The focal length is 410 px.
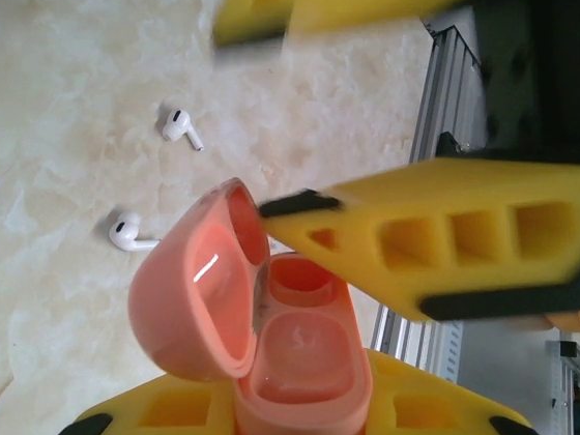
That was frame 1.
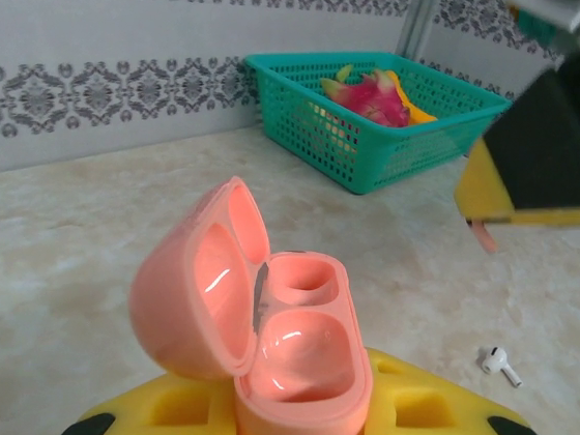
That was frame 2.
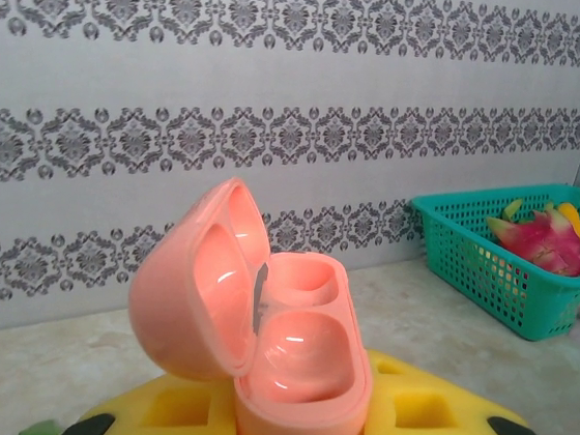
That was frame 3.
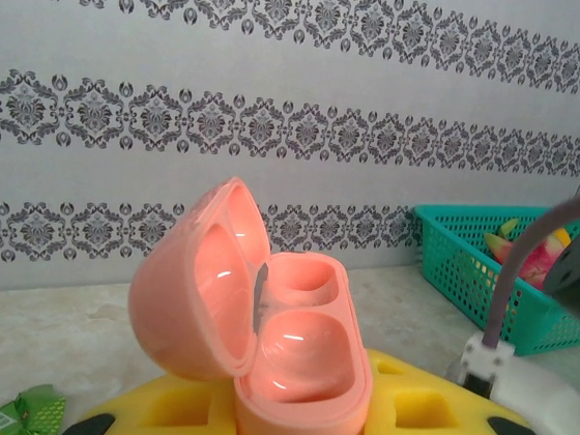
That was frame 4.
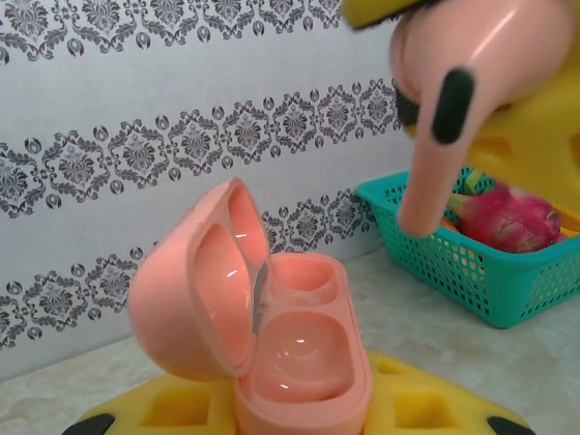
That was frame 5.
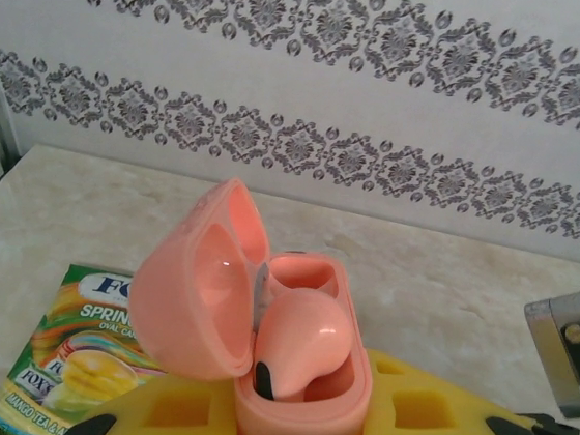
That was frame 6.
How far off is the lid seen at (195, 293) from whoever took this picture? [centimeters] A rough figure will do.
5

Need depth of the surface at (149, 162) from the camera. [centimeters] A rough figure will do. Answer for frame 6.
48

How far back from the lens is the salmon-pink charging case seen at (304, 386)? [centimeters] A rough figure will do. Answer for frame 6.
6

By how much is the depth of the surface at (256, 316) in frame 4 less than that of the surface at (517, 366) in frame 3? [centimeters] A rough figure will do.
35

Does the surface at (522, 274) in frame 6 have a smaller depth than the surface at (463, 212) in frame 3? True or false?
true

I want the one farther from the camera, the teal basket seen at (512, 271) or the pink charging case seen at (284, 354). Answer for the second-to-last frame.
teal basket

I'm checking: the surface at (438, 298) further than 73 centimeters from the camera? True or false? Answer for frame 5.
false

